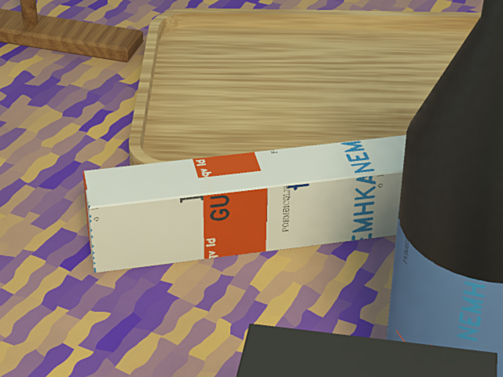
Out of the point at column 222, row 228 and the point at column 466, row 203, which one is the farther away? the point at column 222, row 228
I'm trying to tell which is farther from the camera, the box at column 243, row 203 or the point at column 244, row 145. Farther: the point at column 244, row 145
How much is the distance from the point at column 466, row 203 to the box at column 243, row 203? approx 25.6 centimeters
At what distance from the camera does the point at column 293, row 137 appear? That's 80.2 centimeters.
